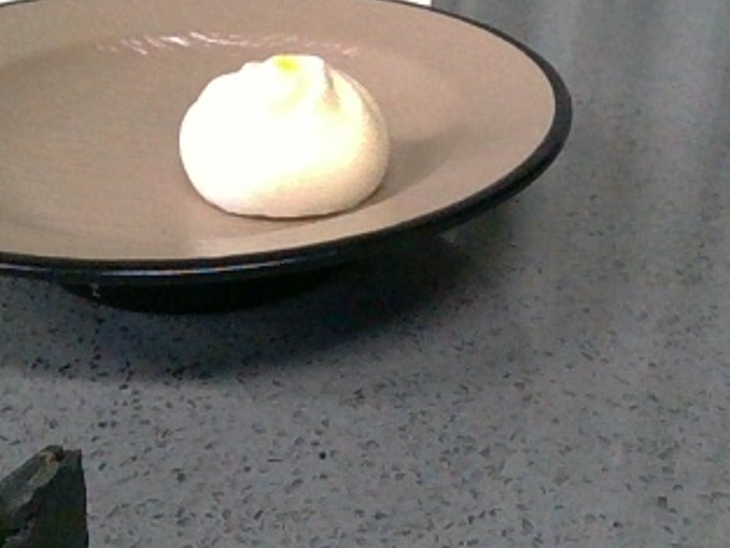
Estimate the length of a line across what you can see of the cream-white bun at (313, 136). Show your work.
True size: about 5.8 cm
Edges: (180, 136), (388, 136)
Size in pixels = 388 - 180 = 208 px
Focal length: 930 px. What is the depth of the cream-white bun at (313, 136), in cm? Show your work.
Depth = focal length * true size / size in pixels = 930 * 5.8 / 208 = 25.9 cm
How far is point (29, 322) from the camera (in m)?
0.255
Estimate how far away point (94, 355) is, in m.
0.243
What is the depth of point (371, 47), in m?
0.343
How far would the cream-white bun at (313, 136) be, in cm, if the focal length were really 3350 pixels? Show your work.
Depth = focal length * true size / size in pixels = 3350 * 5.8 / 208 = 93.4 cm
